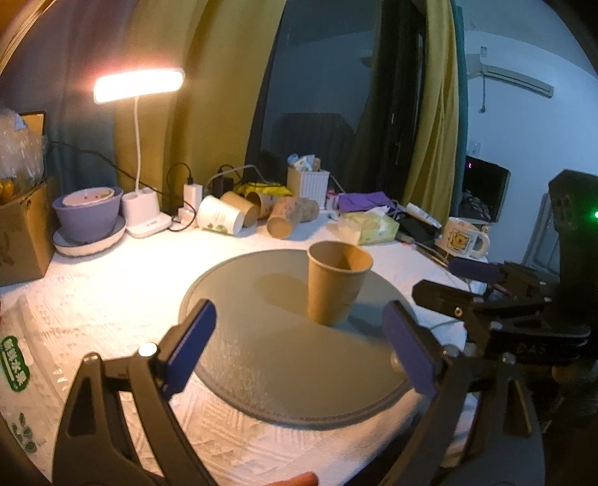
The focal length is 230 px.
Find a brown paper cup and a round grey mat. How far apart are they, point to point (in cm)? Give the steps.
Brown paper cup: pixel (336, 286), depth: about 22.5 cm
Round grey mat: pixel (262, 374), depth: about 18.5 cm
Offset in the image plane: about 10.6 cm
Depth offset = 22.5 - 18.5 = 4.0 cm
Total distance = sqrt(offset in the image plane^2 + depth offset^2) = sqrt(10.6^2 + 4.0^2) = 11.3 cm
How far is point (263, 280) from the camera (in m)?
0.323
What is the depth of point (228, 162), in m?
0.546
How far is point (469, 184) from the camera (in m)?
1.440
